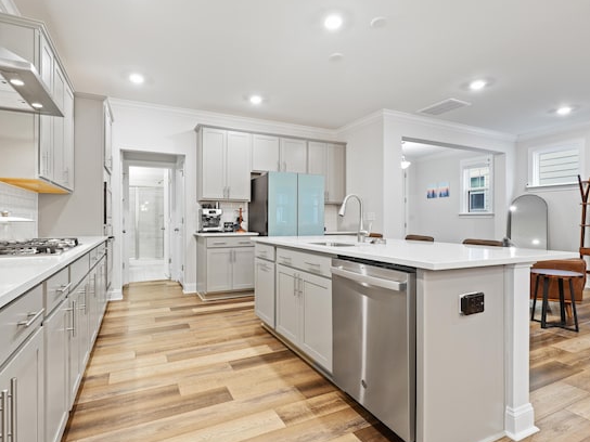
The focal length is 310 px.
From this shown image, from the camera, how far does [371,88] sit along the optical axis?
13.5ft

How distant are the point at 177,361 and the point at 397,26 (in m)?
3.36

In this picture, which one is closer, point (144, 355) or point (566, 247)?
point (144, 355)

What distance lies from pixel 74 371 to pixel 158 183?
6.76 meters

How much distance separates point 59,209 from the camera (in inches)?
121

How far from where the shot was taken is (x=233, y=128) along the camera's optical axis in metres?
4.94

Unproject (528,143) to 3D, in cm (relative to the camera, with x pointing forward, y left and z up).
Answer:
(634, -448, 150)

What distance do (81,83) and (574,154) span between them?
7848 mm

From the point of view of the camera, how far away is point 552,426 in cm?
180

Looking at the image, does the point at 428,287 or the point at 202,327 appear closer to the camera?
the point at 428,287

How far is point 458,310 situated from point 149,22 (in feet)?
10.3

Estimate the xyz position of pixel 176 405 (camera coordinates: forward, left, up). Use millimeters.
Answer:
(1857, 720, -1110)

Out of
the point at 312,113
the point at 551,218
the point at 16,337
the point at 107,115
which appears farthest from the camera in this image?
the point at 551,218

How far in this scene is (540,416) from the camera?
1884 millimetres

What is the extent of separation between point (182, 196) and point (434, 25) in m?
3.83

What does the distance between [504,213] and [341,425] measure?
6.22 metres

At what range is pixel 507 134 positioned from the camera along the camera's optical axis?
6.37 metres

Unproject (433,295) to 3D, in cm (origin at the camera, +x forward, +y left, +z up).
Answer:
(147, -62, -34)

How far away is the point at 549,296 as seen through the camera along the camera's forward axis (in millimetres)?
4036

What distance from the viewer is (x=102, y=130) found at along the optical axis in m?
3.26

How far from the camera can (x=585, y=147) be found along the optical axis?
18.5 ft

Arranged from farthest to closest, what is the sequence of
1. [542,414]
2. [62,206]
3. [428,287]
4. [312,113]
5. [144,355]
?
[312,113], [62,206], [144,355], [542,414], [428,287]

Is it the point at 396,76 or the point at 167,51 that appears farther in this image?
the point at 396,76
